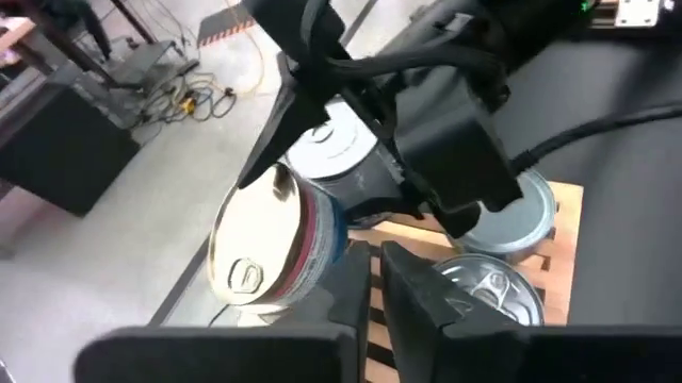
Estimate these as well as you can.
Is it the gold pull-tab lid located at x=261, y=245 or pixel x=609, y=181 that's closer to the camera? The gold pull-tab lid located at x=261, y=245, I think.
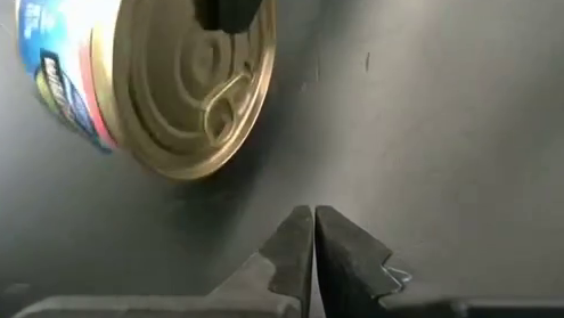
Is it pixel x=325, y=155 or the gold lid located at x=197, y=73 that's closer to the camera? The gold lid located at x=197, y=73, I think.
